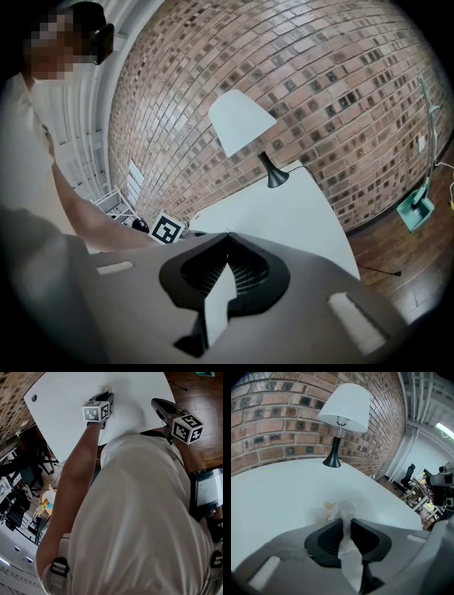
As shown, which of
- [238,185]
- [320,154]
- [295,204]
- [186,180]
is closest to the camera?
[295,204]

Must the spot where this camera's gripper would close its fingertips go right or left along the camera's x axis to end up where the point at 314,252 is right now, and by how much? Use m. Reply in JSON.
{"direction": "right", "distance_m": 0.147}

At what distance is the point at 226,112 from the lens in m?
0.286

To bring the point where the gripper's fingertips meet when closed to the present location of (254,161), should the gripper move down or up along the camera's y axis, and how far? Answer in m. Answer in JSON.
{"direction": "up", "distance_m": 0.148}

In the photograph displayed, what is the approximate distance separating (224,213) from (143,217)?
204.1cm

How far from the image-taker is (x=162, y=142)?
2.231 feet

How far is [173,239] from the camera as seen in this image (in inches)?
7.79

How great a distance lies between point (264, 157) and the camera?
38.2cm

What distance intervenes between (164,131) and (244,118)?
2.044ft

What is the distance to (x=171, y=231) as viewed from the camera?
20.3cm

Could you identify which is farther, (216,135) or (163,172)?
(163,172)

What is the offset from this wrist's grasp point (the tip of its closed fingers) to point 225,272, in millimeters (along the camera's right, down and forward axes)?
(1, 162, 96)

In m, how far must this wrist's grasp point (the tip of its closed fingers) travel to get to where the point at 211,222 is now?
0.437

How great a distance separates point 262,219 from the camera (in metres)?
0.288

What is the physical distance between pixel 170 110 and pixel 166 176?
1.693 feet

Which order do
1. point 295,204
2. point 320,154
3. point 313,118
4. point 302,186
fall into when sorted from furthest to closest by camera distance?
point 320,154 > point 313,118 > point 302,186 > point 295,204

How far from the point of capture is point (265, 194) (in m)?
0.389

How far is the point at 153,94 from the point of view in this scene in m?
0.527

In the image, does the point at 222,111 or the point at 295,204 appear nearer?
the point at 295,204

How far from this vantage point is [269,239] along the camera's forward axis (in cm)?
21.3

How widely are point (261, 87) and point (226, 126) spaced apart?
10.80 inches

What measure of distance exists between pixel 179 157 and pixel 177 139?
0.394ft

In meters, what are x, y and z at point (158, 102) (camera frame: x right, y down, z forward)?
(-0.454, -0.517, 0.543)

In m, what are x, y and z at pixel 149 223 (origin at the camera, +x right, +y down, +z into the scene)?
(-1.460, 0.818, 1.669)

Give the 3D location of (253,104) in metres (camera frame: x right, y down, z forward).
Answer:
(0.079, -0.230, 0.280)

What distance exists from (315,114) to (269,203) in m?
0.416

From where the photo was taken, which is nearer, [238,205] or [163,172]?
[238,205]
